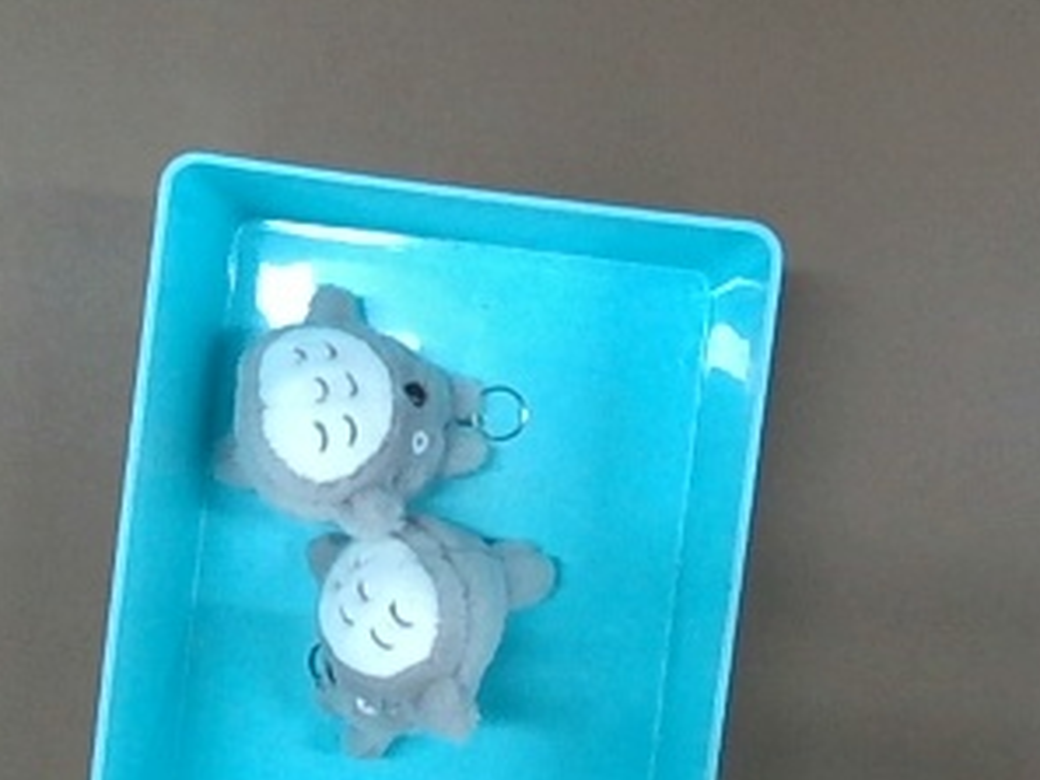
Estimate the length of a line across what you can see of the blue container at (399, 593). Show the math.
Physical span ≈ 24.7 cm
Endpoints: (116, 559), (735, 635)
Span in pixels = √((735 − 116)² + (635 − 559)²) = 624 px
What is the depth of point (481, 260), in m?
0.626
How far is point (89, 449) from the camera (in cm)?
62.3
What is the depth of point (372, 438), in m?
0.560
